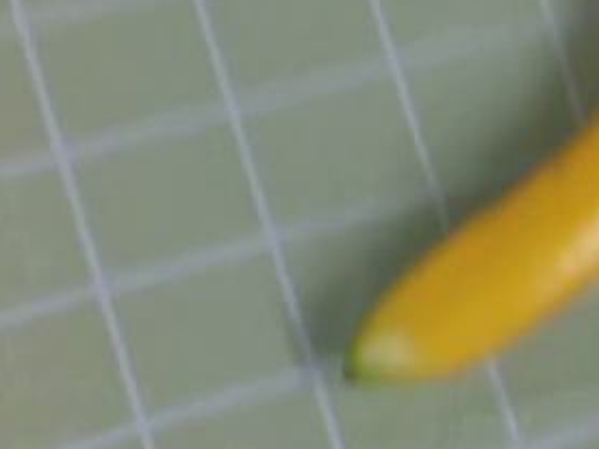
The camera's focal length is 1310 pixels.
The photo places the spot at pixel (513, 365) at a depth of 0.351 metres.
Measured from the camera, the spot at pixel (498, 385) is 0.350 metres away.
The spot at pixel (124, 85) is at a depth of 0.377 metres.
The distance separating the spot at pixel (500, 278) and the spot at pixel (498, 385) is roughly 0.039 metres.
